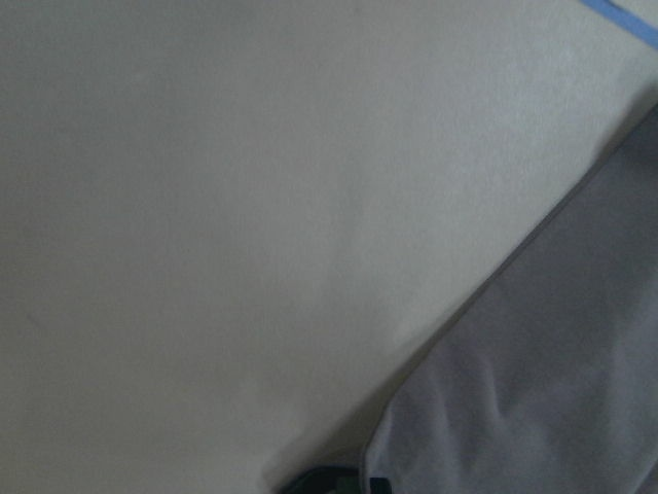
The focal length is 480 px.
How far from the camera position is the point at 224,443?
0.172 m

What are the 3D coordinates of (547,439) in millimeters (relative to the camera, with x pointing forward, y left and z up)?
(194, -89, -77)

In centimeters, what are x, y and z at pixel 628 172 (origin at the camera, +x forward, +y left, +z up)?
(21.7, -13.6, 3.5)

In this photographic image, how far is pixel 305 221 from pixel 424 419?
90 mm

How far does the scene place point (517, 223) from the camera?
8.02 inches

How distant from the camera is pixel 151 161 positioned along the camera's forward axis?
7.04 inches

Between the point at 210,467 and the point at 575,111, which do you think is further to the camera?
the point at 575,111

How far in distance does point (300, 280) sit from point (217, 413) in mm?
57

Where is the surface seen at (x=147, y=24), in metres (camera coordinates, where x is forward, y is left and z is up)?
(0.185, 0.071, 0.087)

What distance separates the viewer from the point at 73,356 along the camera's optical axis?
0.166m

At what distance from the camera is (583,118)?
215mm

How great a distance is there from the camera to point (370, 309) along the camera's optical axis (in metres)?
0.187

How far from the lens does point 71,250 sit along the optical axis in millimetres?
170

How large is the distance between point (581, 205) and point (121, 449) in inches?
8.19

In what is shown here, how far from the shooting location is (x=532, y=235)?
205 millimetres

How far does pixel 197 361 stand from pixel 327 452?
0.059 m

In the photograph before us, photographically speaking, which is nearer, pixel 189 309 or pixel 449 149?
pixel 189 309

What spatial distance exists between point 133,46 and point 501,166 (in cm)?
15.6

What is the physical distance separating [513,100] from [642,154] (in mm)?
67

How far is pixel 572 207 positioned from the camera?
20.9cm
